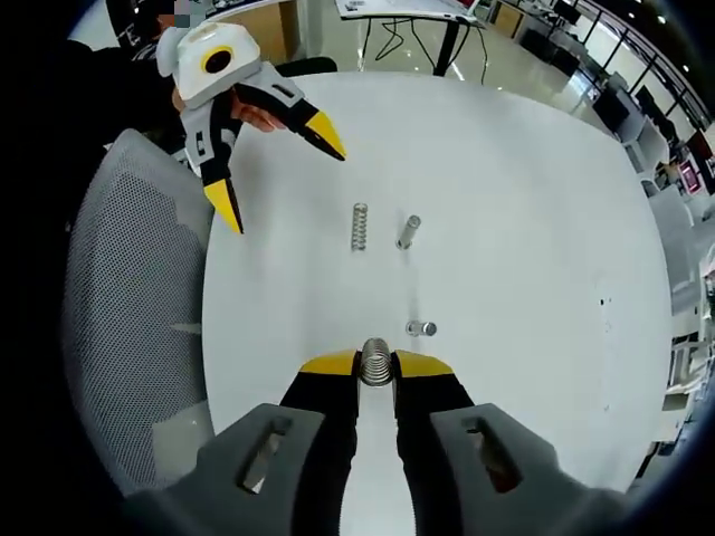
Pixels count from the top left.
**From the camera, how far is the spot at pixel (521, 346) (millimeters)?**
Around 229mm.

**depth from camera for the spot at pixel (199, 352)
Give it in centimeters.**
24.0cm, roughly.

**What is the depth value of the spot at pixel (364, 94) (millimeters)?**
Somewhere near 361mm.

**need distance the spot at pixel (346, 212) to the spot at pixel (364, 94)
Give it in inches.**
Around 10.3in.

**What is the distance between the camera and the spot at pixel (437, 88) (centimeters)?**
It's about 38.2cm away.

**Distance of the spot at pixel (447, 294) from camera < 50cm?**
Yes

